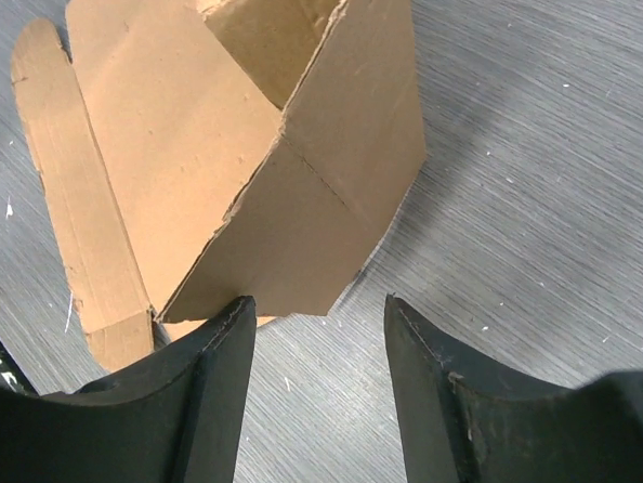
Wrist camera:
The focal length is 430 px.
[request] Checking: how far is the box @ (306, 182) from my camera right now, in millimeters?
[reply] 141 millimeters
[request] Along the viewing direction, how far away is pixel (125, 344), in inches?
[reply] 13.6 inches
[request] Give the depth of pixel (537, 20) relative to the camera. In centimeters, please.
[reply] 26.3 centimeters
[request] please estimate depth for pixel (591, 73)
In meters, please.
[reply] 0.249 meters
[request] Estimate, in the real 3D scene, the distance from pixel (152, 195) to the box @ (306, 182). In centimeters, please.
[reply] 25.3 centimeters
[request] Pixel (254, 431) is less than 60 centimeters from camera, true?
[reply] yep
